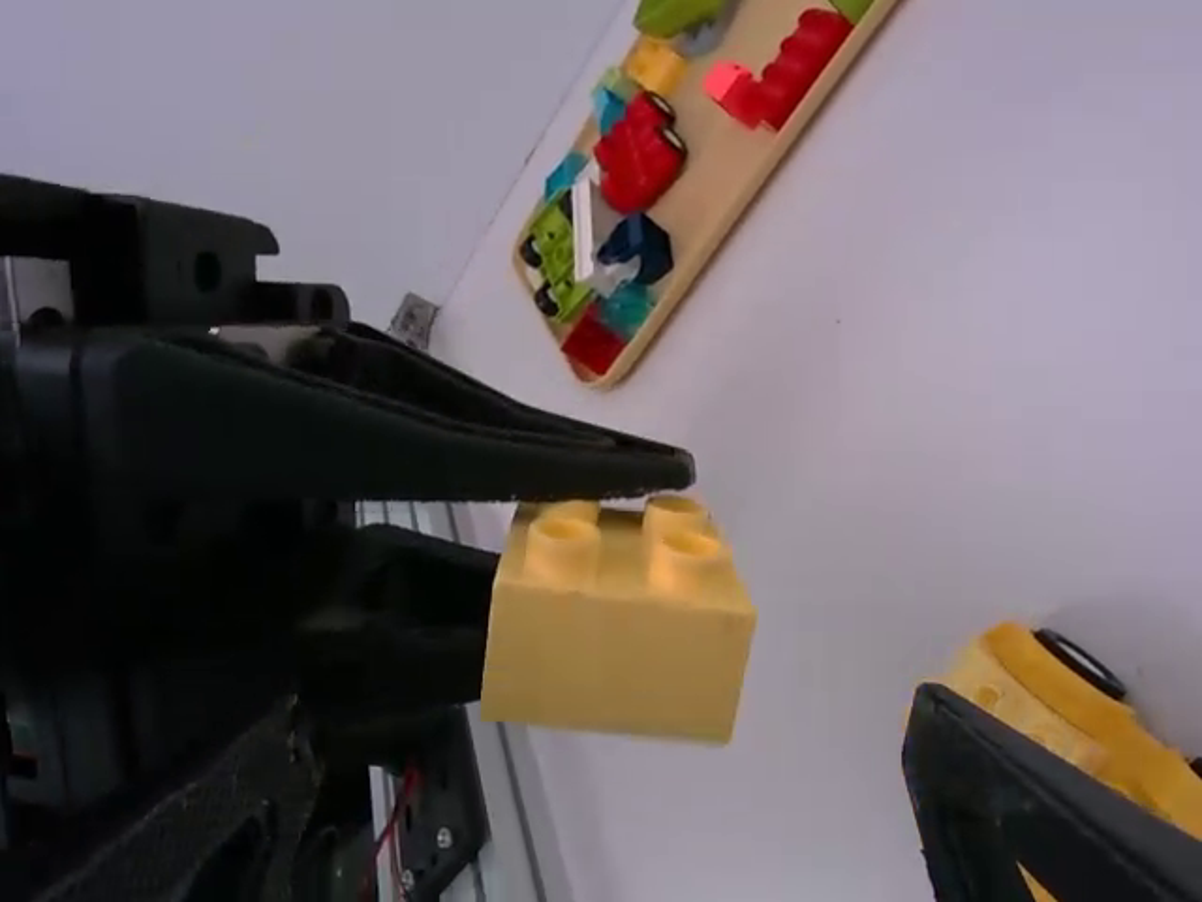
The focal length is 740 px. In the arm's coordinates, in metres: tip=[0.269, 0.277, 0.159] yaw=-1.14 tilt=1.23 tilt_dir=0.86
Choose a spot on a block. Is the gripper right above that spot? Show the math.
Block: at (620, 649)
Going straight down, the gripper lands at: (608, 729)
Gap right in the image ≈ 0.008 m
Gap up in the image ≈ 0.008 m
Image right, in the arm's axes = (cos(yaw), sin(yaw)) = (cos(-1.14), sin(-1.14)) = (0.418, -0.909)
Image up, in the arm's axes = (-sin(yaw), cos(yaw)) = (0.909, 0.418)
Move = gap right × image right + gap up × image up = 0.008 × (0.418, -0.909) + 0.008 × (0.909, 0.418) = (0.011, -0.004) m
Target = tip + move = (0.269, 0.277) + (0.011, -0.004) = (0.280, 0.273) m
Length of the move = √(0.011² + (-0.004)²) = 0.012 m
Lined up (within 0.02 m)? 0.012 < 0.02, so yes
